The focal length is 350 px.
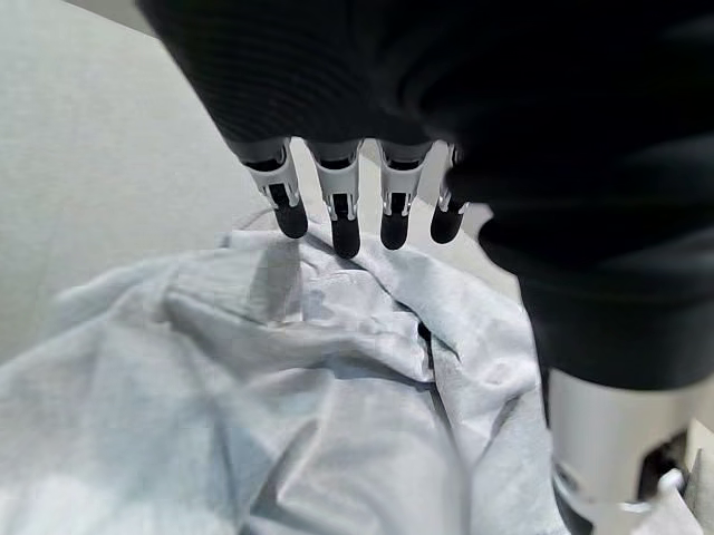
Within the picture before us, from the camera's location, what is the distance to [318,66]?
0.061m

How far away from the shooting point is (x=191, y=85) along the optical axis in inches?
2.75

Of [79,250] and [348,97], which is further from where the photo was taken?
[79,250]

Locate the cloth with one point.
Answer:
(280,389)

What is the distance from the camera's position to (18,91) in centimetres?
23.1

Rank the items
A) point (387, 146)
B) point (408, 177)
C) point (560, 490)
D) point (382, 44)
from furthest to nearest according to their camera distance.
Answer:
point (408, 177), point (387, 146), point (560, 490), point (382, 44)

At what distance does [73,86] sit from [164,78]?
0.064 meters

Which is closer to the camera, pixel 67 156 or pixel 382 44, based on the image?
pixel 382 44

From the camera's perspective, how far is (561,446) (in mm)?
73

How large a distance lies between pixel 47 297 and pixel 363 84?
13.32 inches

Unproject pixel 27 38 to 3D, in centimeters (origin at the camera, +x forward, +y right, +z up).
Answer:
(22.9, -22.7, 16.8)

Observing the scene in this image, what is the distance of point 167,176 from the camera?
302 mm

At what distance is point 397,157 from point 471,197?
0.070 m

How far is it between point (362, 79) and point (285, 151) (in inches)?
2.40

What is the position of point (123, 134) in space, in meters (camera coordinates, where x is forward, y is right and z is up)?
(0.278, -0.192, 0.122)

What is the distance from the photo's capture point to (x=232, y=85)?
6.7 centimetres

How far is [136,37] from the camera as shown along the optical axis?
0.877 ft

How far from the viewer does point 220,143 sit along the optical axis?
0.314 m
